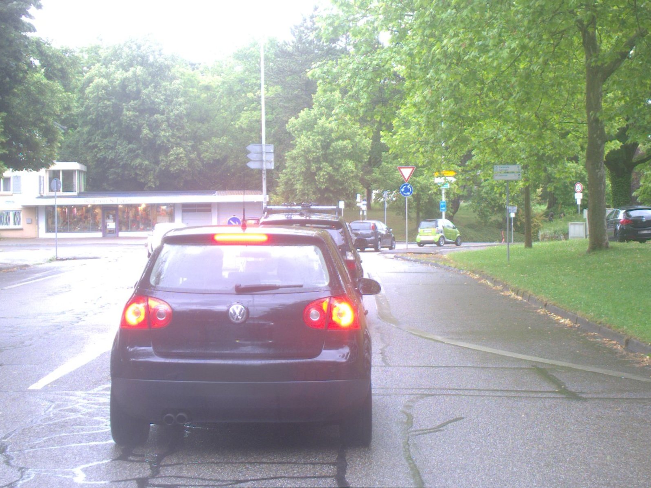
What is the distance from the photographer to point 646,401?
12.1 metres

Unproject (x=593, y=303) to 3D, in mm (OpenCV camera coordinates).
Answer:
(4288, 952, 22375)

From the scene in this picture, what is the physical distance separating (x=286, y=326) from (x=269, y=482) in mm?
976

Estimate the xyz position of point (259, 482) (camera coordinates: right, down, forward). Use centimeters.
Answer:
(-39, 139, 817)

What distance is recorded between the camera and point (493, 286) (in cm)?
3263

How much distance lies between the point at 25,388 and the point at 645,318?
1000 cm

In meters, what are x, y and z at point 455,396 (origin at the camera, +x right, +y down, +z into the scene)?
(1.14, 1.33, 12.23)

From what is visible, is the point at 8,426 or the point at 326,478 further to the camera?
the point at 8,426

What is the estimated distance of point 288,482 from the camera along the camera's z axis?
323 inches

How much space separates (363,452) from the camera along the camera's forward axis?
8.89 m

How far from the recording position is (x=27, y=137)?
5181 centimetres

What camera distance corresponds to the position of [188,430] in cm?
857

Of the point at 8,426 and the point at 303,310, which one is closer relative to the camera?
the point at 303,310

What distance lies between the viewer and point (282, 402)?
8548 millimetres

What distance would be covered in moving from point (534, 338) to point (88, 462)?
10.7 meters

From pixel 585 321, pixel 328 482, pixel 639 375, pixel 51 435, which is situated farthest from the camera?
pixel 585 321

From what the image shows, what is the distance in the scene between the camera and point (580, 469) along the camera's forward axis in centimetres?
857

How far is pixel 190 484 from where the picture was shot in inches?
319

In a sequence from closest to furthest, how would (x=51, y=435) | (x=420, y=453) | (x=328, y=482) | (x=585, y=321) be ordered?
(x=328, y=482)
(x=420, y=453)
(x=51, y=435)
(x=585, y=321)

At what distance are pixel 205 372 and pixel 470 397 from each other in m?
4.34

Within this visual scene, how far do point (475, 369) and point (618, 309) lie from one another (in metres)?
6.64

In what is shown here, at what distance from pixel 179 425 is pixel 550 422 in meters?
3.47
